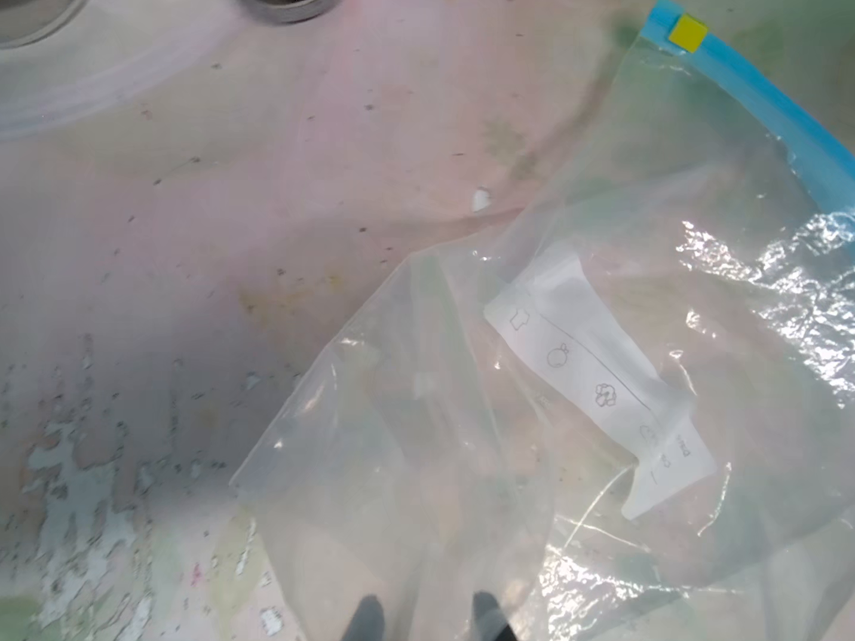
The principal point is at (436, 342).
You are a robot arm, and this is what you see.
Q: Give the 3D coordinates of the blue zip strip relative to the camera origin, in centimeters, with the axis convention x forward, y left, z up.
A: (18.7, -13.4, 13.6)
